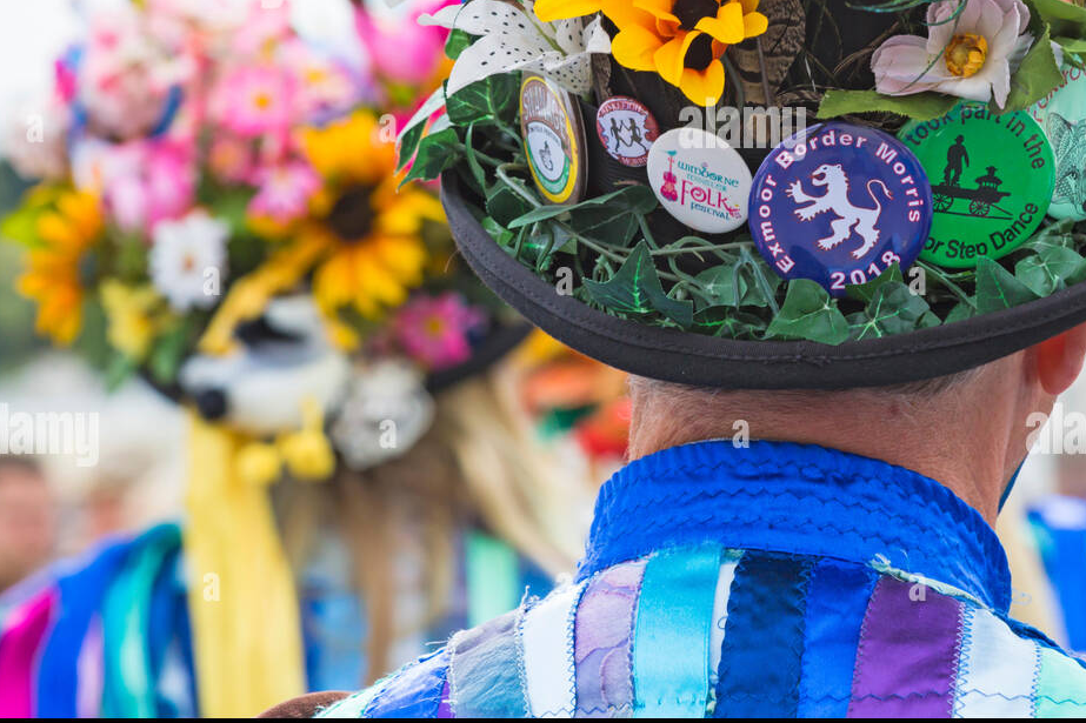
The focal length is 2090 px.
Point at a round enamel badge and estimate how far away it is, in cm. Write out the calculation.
Pixel: (839, 206)
Edges: (748, 218), (930, 195)
Apparent size = √((930 − 748)² + (218 − 195)²) = 183 px
Real size ≈ 6.1 cm
Distance from the camera = focal length × real size / apparent size = 2090 × 6.1 / 183 = 69.7 cm
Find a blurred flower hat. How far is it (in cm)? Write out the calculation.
Pixel: (247, 223)
Edges: (82, 22), (421, 430)
Apparent size = √((421 − 82)² + (430 − 22)²) = 530 px
Real size ≈ 34.3 cm
Distance from the camera = focal length × real size / apparent size = 2090 × 34.3 / 530 = 135.3 cm
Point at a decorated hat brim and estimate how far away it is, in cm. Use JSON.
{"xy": [812, 355], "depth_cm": 69.8}
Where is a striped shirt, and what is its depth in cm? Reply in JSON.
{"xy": [763, 608], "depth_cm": 68.4}
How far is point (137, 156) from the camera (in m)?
1.342
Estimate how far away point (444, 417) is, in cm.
140.0
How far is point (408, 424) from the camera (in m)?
1.363
